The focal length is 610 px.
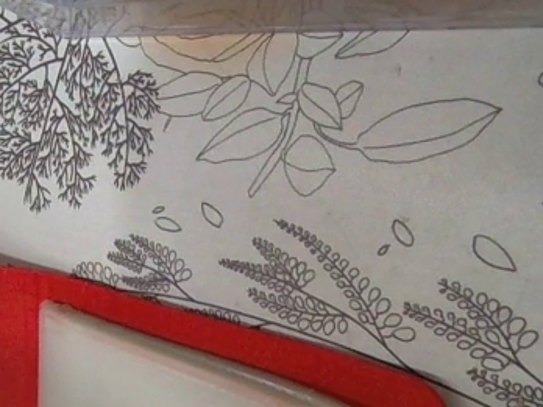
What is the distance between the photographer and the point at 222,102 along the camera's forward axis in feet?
0.36

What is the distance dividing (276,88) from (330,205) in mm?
22

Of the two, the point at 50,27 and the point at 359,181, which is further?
the point at 50,27

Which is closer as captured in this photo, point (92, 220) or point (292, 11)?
point (292, 11)

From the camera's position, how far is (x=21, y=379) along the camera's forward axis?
131 millimetres

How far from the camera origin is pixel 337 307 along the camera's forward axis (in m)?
0.10

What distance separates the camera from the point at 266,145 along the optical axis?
0.350ft

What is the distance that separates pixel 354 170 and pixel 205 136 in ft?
0.10

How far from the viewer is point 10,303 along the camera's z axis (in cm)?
13.2

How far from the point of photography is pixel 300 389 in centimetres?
10.3

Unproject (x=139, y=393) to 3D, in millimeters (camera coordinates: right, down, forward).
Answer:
(-26, 37, 115)

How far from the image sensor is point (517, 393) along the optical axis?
3.58 inches

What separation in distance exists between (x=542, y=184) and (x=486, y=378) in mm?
29

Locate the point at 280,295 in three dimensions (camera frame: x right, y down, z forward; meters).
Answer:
(0.001, 0.016, 0.107)

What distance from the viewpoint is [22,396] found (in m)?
0.13

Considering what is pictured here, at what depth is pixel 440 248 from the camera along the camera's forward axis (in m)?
0.10

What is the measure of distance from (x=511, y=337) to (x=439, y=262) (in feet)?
0.05

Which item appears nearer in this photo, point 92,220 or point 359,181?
point 359,181

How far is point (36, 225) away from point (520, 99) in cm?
9.9

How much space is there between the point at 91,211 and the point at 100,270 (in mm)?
13

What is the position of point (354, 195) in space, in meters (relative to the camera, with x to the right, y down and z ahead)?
(0.013, -0.001, 0.100)
